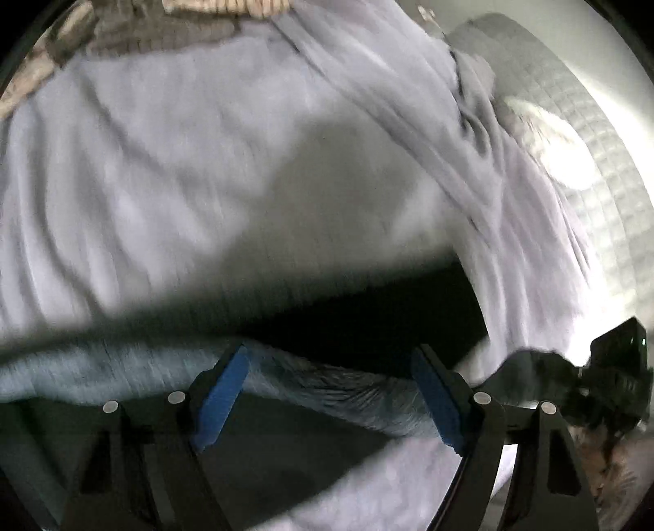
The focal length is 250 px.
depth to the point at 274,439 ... 16.0 cm
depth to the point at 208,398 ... 7.0 cm
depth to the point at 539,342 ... 32.1 cm
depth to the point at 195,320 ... 15.7 cm
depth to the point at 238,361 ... 9.8 cm
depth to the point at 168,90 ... 16.5 cm
